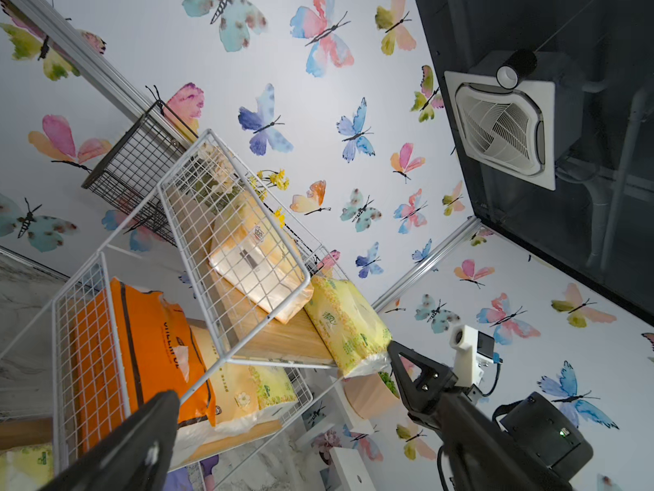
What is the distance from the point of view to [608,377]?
2.256 ft

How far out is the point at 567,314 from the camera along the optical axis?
790 mm

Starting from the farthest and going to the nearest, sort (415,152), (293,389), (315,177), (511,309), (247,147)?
1. (511,309)
2. (415,152)
3. (315,177)
4. (247,147)
5. (293,389)

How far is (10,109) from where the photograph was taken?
16.79 inches

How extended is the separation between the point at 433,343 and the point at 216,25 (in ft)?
3.174

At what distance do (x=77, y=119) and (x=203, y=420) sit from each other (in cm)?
53.7

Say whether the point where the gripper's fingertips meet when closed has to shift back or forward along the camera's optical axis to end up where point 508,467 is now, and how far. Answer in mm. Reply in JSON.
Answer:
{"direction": "back", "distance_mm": 29}

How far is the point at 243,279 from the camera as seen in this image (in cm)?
22.6

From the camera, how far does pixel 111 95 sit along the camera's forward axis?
458 millimetres

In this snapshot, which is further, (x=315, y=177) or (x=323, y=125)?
(x=315, y=177)

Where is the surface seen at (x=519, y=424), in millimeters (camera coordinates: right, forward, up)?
(217, 325, -190)

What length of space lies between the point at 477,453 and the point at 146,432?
9.1 centimetres

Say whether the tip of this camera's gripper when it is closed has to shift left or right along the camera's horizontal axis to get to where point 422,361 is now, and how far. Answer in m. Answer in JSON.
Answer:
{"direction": "right", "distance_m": 0.126}

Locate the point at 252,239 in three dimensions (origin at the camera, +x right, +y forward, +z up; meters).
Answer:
(-0.062, 0.226, 0.005)

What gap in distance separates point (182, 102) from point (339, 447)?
2.824ft

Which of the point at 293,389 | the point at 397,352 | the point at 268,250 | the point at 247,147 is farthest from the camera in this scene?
the point at 247,147

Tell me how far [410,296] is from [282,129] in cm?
72.8

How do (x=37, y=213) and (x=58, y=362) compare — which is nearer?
(x=58, y=362)

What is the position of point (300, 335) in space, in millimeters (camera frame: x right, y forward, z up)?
(-29, 287, -89)

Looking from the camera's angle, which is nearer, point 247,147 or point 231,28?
point 231,28

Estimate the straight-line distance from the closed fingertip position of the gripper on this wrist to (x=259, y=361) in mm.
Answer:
130

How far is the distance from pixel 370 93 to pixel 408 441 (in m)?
0.887

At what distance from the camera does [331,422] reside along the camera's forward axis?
2.692 ft

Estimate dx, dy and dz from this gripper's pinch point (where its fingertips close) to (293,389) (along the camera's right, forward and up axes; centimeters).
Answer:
(-4.8, 33.5, -16.1)

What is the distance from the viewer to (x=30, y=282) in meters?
0.494

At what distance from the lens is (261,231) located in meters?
0.219

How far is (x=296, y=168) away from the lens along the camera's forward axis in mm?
688
